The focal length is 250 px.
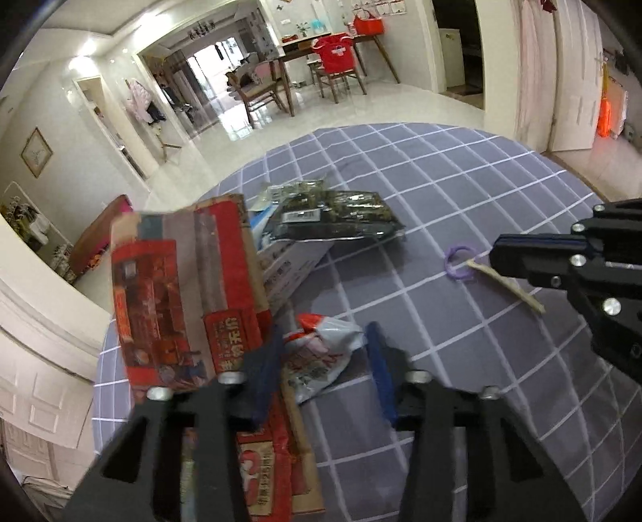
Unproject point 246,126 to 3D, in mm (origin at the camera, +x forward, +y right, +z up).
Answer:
(2594, -951, 1738)

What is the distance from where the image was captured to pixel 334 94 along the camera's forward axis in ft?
7.06

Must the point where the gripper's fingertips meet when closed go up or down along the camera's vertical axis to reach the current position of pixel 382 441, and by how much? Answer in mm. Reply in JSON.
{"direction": "down", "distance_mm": 45}

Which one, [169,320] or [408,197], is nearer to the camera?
[169,320]

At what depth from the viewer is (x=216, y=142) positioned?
8.541ft

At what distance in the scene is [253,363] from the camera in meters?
0.09

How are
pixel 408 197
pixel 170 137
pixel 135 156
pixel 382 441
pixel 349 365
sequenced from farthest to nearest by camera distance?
pixel 170 137 > pixel 135 156 > pixel 408 197 > pixel 349 365 > pixel 382 441

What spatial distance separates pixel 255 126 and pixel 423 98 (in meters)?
1.87

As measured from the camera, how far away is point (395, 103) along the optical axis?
188.4cm

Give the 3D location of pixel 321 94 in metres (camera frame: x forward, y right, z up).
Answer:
(2.549, -0.022, 2.157)

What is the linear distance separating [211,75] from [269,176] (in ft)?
16.30

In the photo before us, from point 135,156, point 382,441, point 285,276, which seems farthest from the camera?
point 135,156

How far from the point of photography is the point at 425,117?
1608mm

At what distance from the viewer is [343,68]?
74.74 inches

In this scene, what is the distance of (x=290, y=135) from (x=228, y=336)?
223.0 cm

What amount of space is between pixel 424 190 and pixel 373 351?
5.35 inches

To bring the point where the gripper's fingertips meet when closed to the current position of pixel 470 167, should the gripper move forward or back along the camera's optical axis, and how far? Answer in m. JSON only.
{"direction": "forward", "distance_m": 0.045}

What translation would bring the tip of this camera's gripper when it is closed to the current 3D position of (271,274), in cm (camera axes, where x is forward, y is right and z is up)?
(0.8, -2.9, 3.0)

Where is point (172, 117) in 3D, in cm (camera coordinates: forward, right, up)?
(278.0, -235.0, 231.5)

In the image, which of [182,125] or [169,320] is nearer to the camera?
[169,320]

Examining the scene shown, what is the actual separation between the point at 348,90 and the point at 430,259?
310.0cm

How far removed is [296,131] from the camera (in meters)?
1.99

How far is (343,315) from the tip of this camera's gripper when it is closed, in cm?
1.4

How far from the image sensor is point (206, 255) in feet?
0.36

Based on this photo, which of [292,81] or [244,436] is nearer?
[244,436]

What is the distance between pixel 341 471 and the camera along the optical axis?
8.5cm

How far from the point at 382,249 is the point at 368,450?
0.12 meters
